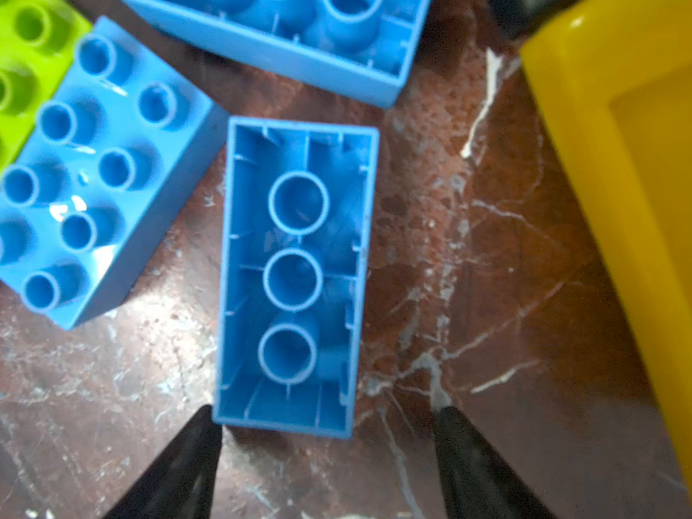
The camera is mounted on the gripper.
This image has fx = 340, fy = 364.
Required end-effector translation to the yellow bin at column 673, row 82, in cm? Round it. Reply in plain English. Should be 5 cm to the right, 8 cm up and 1 cm back.
Is the blue lego at column 128, row 137 less than 10 cm from the gripper's fingertips? Write 1 for yes and 0 for no. 1
